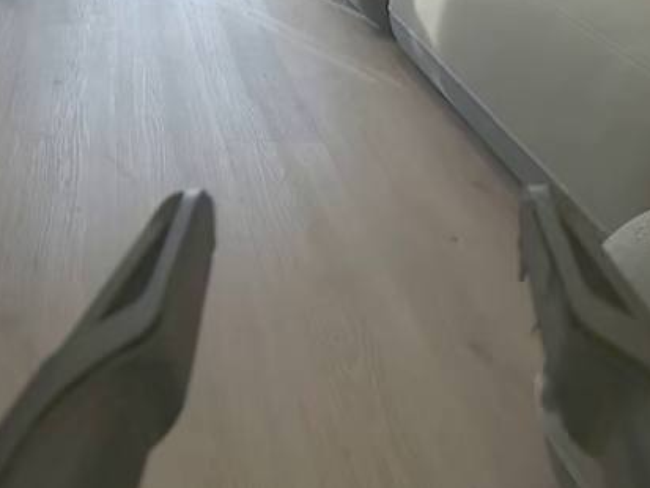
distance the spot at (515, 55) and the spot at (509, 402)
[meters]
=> About 0.571 meters.
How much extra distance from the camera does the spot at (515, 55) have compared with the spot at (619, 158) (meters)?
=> About 0.226 meters.
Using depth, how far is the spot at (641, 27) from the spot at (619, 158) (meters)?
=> About 0.193 meters.
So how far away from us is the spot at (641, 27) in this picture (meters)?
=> About 0.994 meters.
